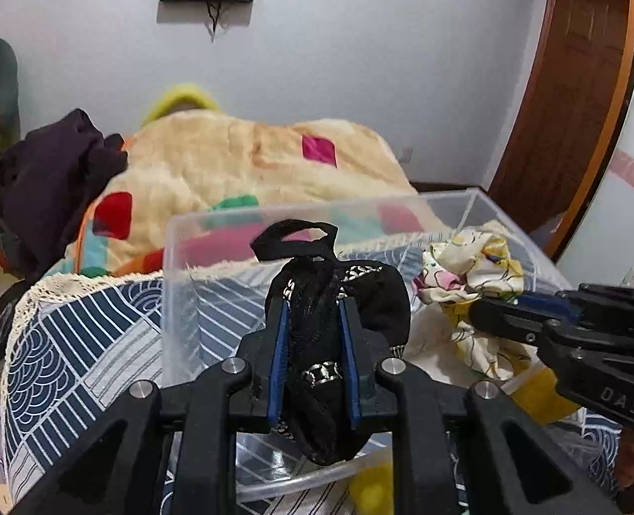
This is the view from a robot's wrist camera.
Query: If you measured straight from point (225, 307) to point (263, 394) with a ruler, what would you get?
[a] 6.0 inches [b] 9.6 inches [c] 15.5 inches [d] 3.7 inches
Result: a
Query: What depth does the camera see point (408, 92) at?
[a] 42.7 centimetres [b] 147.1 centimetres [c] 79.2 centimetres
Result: b
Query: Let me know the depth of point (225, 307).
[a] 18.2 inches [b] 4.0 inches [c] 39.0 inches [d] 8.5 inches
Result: d
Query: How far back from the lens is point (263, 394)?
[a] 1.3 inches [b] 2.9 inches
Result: b
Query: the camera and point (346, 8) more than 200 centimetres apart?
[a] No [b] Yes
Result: a
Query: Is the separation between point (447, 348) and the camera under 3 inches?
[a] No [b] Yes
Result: a
